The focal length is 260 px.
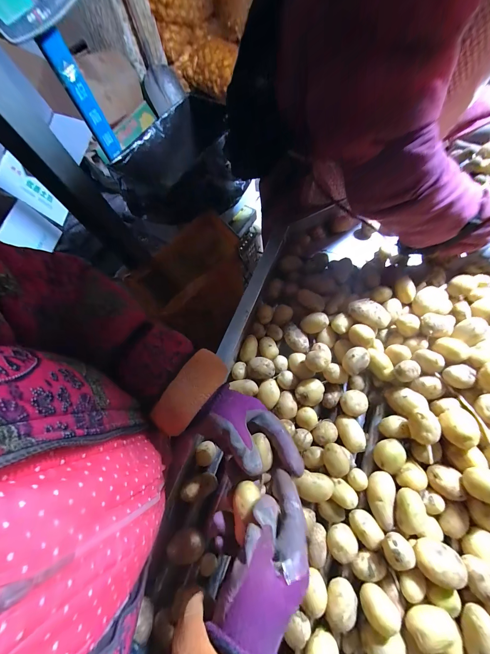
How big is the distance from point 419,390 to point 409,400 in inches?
1.17

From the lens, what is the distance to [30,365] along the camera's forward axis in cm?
17.5

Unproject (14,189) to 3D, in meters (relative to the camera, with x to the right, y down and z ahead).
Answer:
(-1.173, -0.699, 1.318)

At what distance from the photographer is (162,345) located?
0.29 meters

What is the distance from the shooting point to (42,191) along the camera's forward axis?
132.4cm

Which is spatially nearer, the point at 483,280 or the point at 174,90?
the point at 483,280

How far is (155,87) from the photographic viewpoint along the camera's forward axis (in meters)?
1.34

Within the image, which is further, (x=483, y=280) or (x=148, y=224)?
(x=148, y=224)

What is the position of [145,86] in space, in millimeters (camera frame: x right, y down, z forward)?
(-531, -1288, 1387)

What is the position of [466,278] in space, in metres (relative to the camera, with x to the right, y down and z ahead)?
(0.381, -0.084, 0.447)

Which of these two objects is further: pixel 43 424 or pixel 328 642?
pixel 328 642

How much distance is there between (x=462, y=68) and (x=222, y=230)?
509 mm

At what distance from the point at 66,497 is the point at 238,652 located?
170 mm

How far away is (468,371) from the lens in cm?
36.3

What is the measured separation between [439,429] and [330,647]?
0.926 ft

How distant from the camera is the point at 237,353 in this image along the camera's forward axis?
434 millimetres

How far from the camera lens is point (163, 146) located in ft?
2.85

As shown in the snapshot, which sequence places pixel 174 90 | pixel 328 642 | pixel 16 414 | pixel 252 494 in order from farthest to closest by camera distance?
pixel 174 90
pixel 328 642
pixel 252 494
pixel 16 414

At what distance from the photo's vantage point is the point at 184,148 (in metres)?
0.88

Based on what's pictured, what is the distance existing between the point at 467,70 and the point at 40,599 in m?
0.64

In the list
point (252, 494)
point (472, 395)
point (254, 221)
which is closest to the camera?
point (252, 494)

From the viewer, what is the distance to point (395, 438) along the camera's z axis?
0.37 meters

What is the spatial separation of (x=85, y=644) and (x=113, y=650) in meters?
0.04
